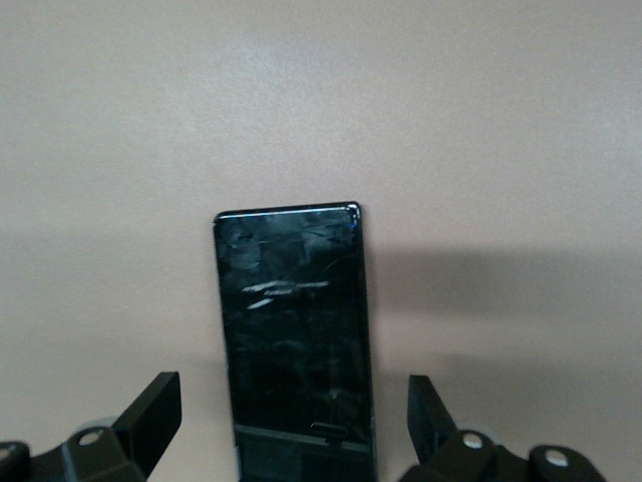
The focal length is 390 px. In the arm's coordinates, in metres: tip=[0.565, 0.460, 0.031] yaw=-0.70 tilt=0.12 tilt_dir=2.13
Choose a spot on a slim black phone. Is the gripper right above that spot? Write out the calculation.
Slim black phone: pixel (291, 261)
Spot straight below the gripper: (307, 359)
Error right in the picture ~ -0.007 m
Error up in the picture ~ 0.049 m
Picture right, in the arm's axes = (cos(yaw), sin(yaw)) = (cos(-0.70), sin(-0.70)) = (0.765, -0.644)
Picture up, in the arm's axes = (-sin(yaw), cos(yaw)) = (0.644, 0.765)
Move = error right * picture right + error up * picture up = -0.007 * (0.765, -0.644) + 0.049 * (0.644, 0.765) = (0.026, 0.042) m
Goal = tip + move = (0.565, 0.460) + (0.026, 0.042) = (0.591, 0.502) m
Length of the move = sqrt(0.026**2 + 0.042**2) = 0.049 m
Lined up (within 0.02 m)? 0.049 >= 0.02, so no
